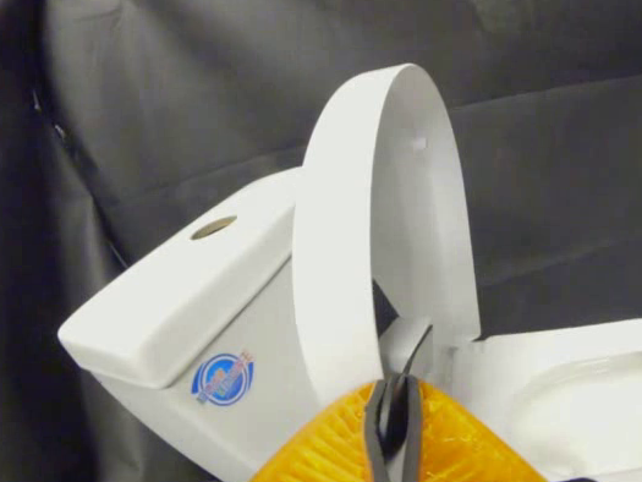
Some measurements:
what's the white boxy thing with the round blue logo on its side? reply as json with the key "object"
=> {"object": "toilet cistern"}
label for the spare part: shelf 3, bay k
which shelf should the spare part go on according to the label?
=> shelf 3
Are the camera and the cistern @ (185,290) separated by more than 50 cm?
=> no
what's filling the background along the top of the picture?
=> it's a dark grey sheet, like a fabric backdrop.
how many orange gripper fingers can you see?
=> there are two orange gripper fingers.
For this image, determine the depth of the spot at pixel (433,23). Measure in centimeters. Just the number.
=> 55.2
